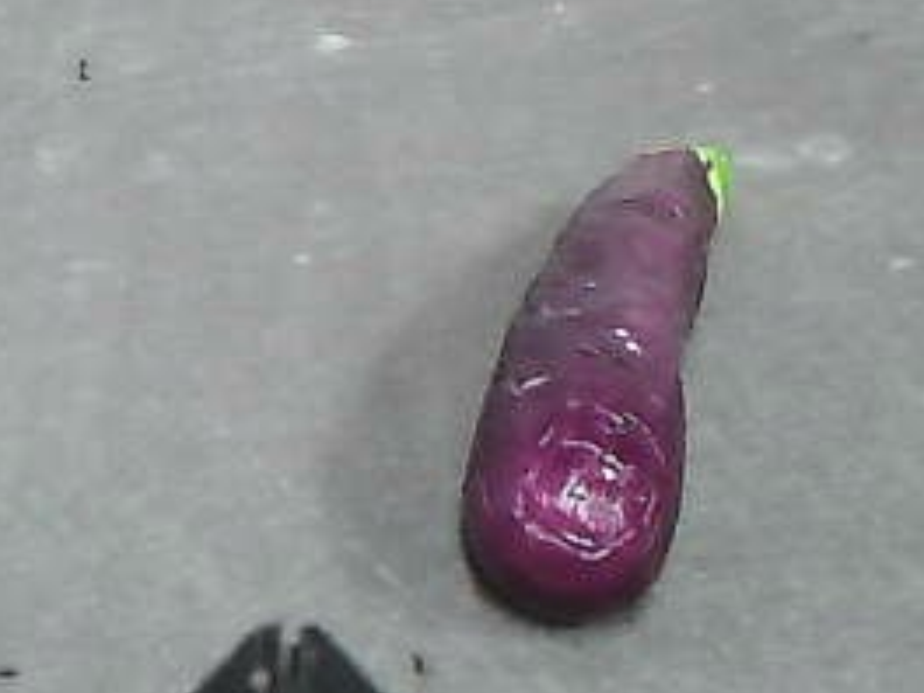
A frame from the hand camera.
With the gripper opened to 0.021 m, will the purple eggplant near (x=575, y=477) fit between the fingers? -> no
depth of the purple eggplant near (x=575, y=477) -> 268 mm
